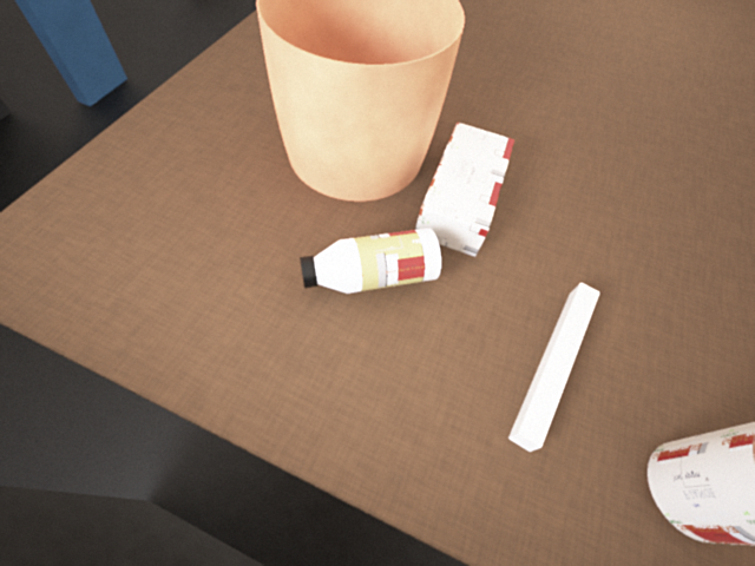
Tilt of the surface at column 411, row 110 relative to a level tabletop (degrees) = 89
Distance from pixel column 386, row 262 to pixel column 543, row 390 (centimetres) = 17.6
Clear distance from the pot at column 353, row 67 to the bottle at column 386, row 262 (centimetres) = 7.2
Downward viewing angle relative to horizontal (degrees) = 59
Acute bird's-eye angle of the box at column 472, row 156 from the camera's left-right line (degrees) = 70
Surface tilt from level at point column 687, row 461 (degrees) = 90
